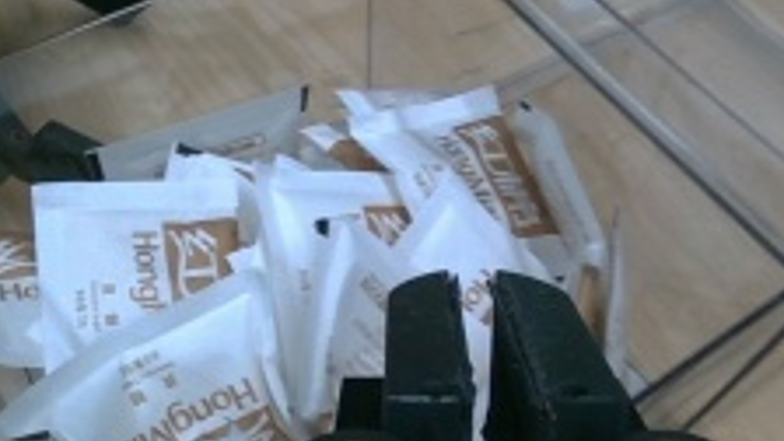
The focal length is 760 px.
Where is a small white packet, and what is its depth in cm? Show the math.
Pixel: (138, 239)
Endpoints: (41, 277), (230, 264)
Size in the image = √((230 - 41)² + (277 - 264)²) = 189 px
True size ≈ 4.4 cm
Depth = focal length · true size / size in the image = 760 · 4.4 / 189 = 17.7 cm
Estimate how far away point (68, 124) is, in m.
0.203
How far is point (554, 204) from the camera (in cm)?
21.4
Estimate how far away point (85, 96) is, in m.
0.199
